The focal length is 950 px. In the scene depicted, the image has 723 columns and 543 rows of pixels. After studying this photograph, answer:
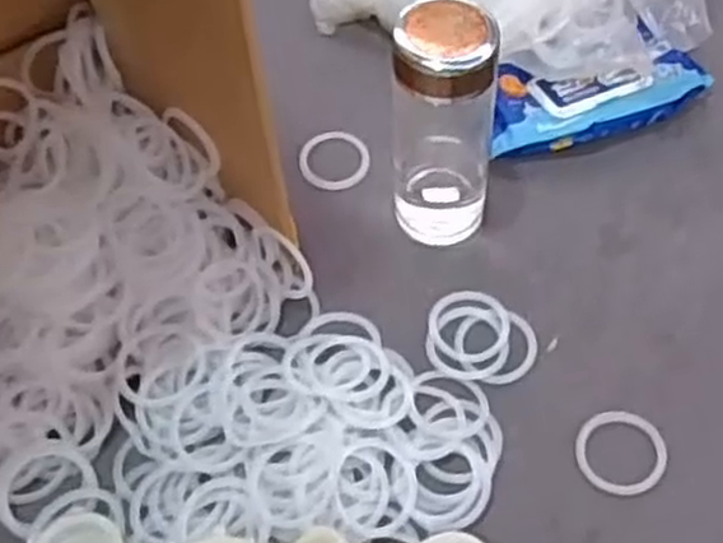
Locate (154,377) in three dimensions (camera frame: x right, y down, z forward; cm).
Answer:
(-13.7, 6.9, 65.9)

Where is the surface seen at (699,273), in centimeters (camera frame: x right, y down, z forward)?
(25.5, 0.1, 69.9)

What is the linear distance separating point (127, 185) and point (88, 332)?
0.10 metres

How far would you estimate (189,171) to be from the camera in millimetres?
672

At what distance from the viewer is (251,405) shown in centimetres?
64.0

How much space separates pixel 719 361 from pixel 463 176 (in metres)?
0.23

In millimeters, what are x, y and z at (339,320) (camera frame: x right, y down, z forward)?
(-15, 34, 696)

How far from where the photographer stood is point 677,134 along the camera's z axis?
2.620ft

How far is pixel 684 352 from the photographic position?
2.191ft

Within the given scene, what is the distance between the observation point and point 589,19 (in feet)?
2.59

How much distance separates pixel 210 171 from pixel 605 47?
1.142 feet

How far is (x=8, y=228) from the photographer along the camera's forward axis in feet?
2.06

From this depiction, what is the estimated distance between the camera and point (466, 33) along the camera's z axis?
1.887 ft

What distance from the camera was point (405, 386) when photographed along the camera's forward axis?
0.66 meters

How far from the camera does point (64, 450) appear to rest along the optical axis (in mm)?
647

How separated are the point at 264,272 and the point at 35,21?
23.1cm
